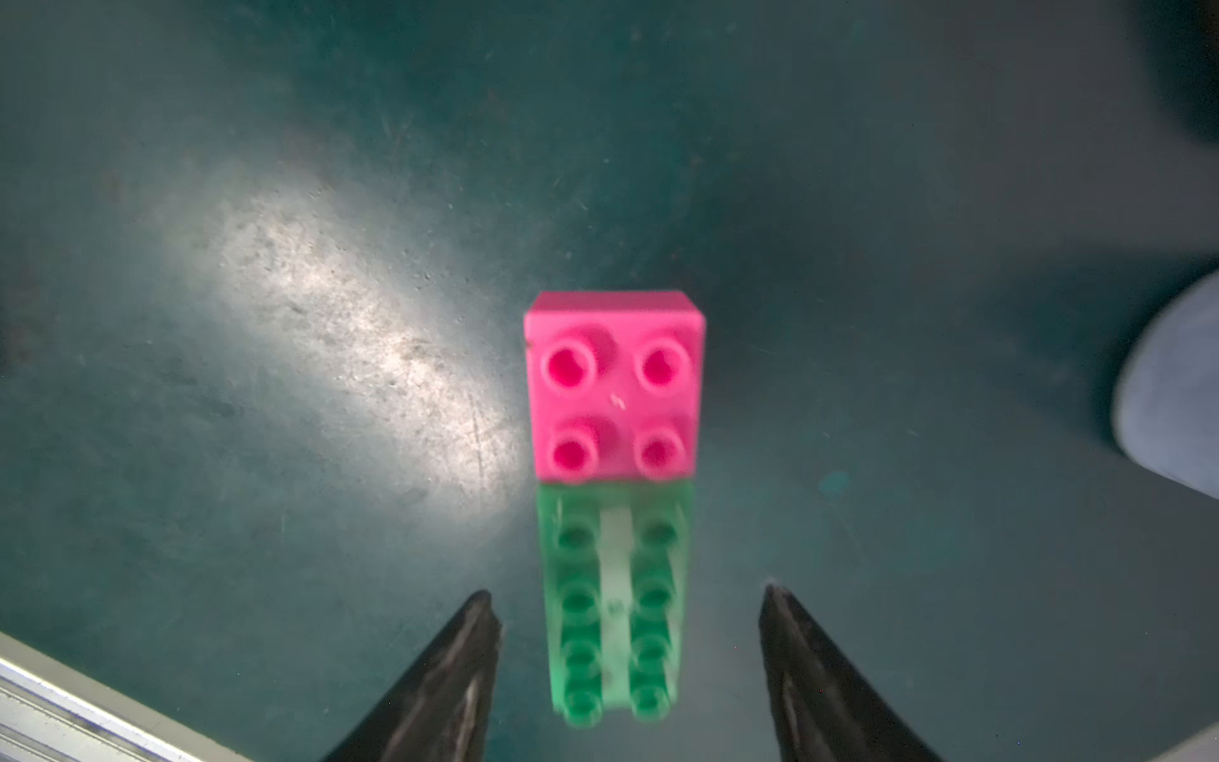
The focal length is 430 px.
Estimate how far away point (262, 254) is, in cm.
16.0
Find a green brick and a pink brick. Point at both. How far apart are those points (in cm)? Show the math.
Green brick: pixel (616, 528), depth ≈ 8.9 cm
Pink brick: pixel (611, 345), depth ≈ 7.8 cm
Gap in the image plane ≈ 3.5 cm
Depth gap = 8.9 - 7.8 = 1.1 cm
Total distance = sqrt(gap in the image plane^2 + depth gap^2) = sqrt(3.5^2 + 1.1^2) = 3.7 cm
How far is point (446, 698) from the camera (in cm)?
8.0
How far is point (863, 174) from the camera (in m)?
0.170
